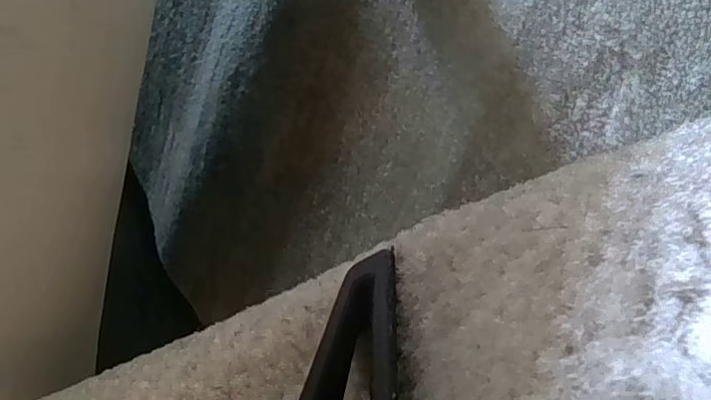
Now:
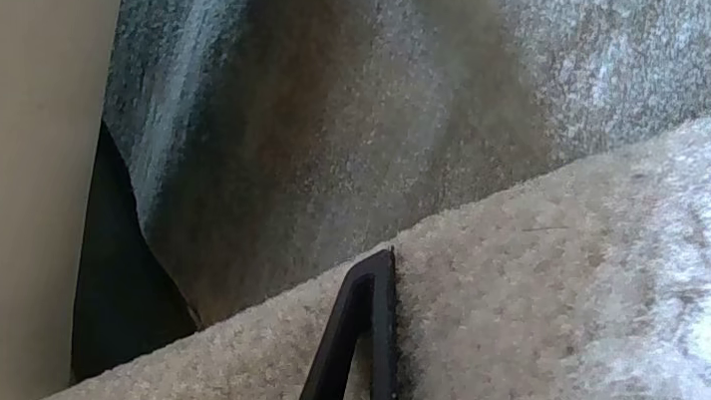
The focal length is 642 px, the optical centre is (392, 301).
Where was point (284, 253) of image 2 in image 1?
[301, 281]
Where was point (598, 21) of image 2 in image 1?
[610, 62]
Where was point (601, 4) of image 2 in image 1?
[613, 46]
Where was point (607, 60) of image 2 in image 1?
[619, 100]
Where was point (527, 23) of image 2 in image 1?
[539, 62]
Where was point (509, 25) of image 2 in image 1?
[522, 64]
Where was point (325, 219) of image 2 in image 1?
[342, 249]
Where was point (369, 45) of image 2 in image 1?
[384, 80]
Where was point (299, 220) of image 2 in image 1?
[316, 249]
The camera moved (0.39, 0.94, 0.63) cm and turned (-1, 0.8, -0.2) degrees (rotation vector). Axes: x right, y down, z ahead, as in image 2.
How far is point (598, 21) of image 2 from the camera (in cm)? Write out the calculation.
In image 1: (610, 62)
Lens distortion: small
Corrected for the turn = (610, 62) rotated by (1, -0.8, 0.2) degrees = (602, 51)
Parallax in y = 51 - 21 = 30 px
Pixels from centre = 51 - 301 = -250 px
Depth = (focal length * move down - pixels from centre * move ahead) / parallax = (642 * 0.94 - (-250) * 0.63) / 30 = (603.48 - (-157.5)) / 30 = 760.98 / 30 = 25.4 cm
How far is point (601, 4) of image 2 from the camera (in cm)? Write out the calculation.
In image 1: (613, 46)
Lens distortion: small
Corrected for the turn = (613, 46) rotated by (1, -0.8, 0.2) degrees = (605, 35)
Parallax in y = 35 - 4 = 31 px
Pixels from centre = 35 - 301 = -266 px
Depth = (focal length * move down - pixels from centre * move ahead) / parallax = (642 * 0.94 - (-266) * 0.63) / 31 = (603.48 - (-167.58)) / 31 = 771.06 / 31 = 24.9 cm
